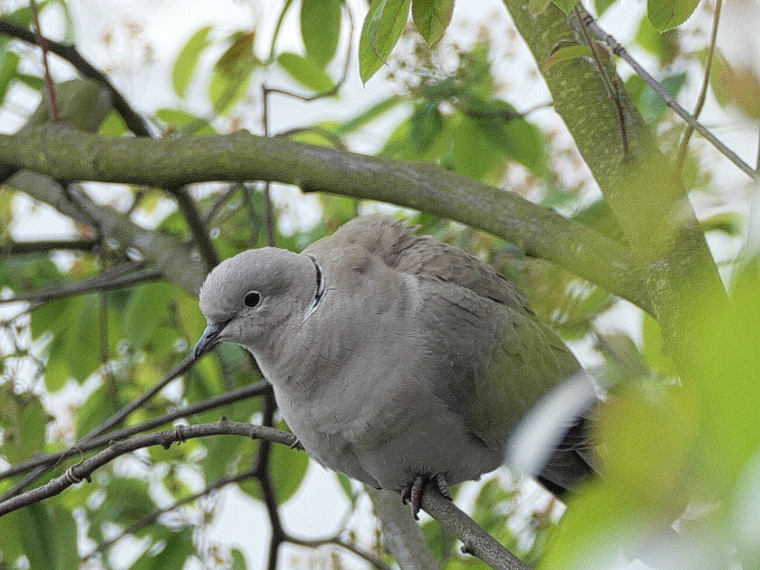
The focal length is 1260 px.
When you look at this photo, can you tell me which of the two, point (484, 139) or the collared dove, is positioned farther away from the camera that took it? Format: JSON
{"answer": "point (484, 139)"}
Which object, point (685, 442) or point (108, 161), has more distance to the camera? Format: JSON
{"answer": "point (108, 161)"}
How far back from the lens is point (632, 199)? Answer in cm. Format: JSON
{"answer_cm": 54.6}
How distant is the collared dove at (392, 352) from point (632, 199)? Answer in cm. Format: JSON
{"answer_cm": 13.0}
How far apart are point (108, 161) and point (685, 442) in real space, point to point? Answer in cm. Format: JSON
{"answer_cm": 38.5}
